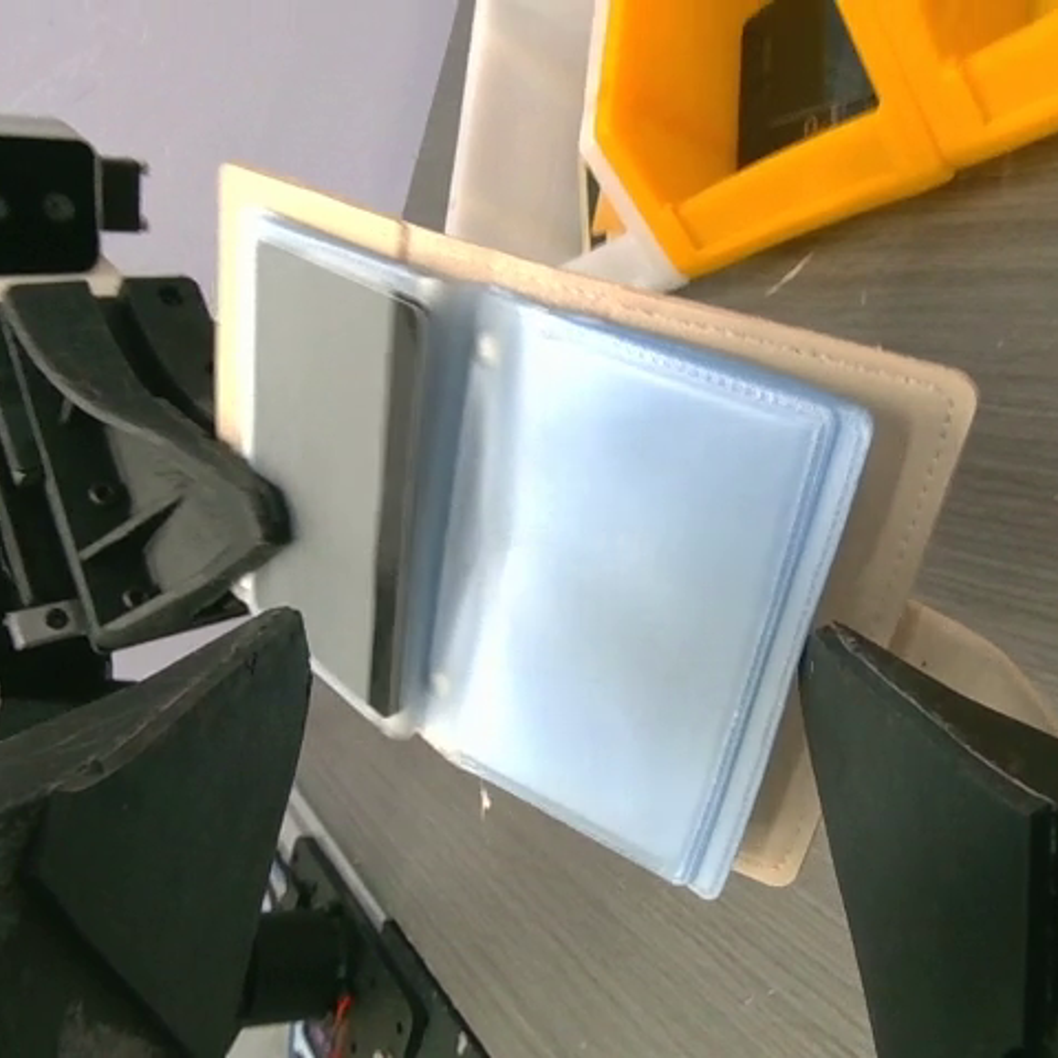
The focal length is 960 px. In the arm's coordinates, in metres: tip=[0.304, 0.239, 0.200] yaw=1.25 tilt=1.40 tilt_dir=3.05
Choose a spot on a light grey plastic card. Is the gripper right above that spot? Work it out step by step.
Light grey plastic card: pixel (336, 329)
Where the gripper would land: (655, 661)
Gap right in the image ≈ -0.026 m
Gap up in the image ≈ 0.060 m
Image right, in the arm's axes = (cos(yaw), sin(yaw)) = (cos(1.25), sin(1.25)) = (0.315, 0.949)
Image up, in the arm's axes = (-sin(yaw), cos(yaw)) = (-0.949, 0.315)
Move = gap right · image right + gap up · image up = -0.026 · (0.315, 0.949) + 0.060 · (-0.949, 0.315) = (-0.065, -0.006) m
Target = tip + move = (0.304, 0.239) + (-0.065, -0.006) = (0.239, 0.233) m
Length of the move = √((-0.065)² + (-0.006)²) = 0.065 m
Lined up (within 0.02 m)? 0.065 ≥ 0.02, so no
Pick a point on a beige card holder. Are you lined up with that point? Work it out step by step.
Beige card holder: pixel (920, 395)
Where the gripper would land: (655, 661)
Gap right in the image ≈ 0.052 m
Gap up in the image ≈ 0.030 m
Image right, in the arm's axes = (cos(yaw), sin(yaw)) = (cos(1.25), sin(1.25)) = (0.315, 0.949)
Image up, in the arm's axes = (-sin(yaw), cos(yaw)) = (-0.949, 0.315)
Move = gap right · image right + gap up · image up = 0.052 · (0.315, 0.949) + 0.030 · (-0.949, 0.315) = (-0.012, 0.059) m
Target = tip + move = (0.304, 0.239) + (-0.012, 0.059) = (0.292, 0.298) m
Length of the move = √((-0.012)² + 0.059²) = 0.060 m
Lined up (within 0.02 m)? 0.060 ≥ 0.02, so no
